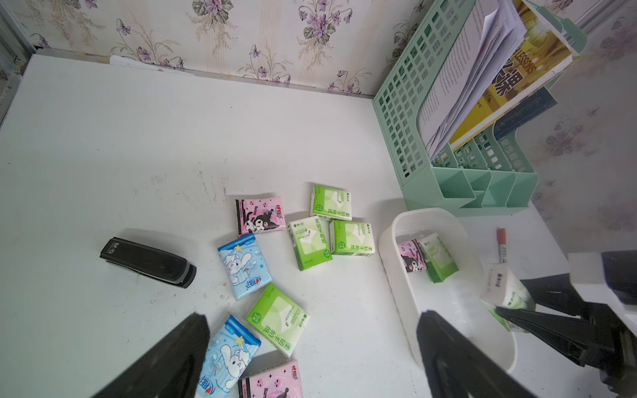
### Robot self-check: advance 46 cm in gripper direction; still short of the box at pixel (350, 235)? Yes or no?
no

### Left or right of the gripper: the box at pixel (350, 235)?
right

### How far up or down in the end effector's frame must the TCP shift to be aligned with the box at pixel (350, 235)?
14.0 cm down

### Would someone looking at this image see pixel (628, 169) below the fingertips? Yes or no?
no

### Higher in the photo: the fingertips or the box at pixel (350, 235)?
the box at pixel (350, 235)

